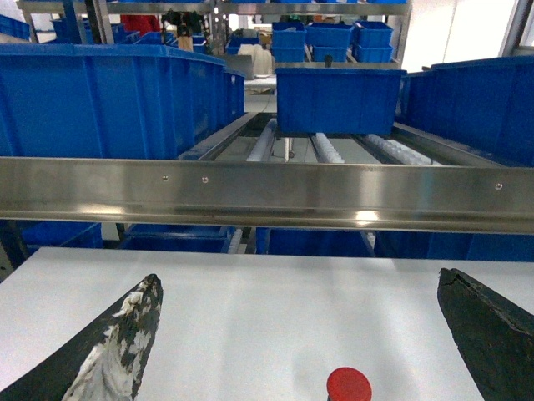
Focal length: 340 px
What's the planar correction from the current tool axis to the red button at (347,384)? Right 2.1 in; down 8.1 in
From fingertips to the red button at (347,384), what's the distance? Roughly 9.2 in
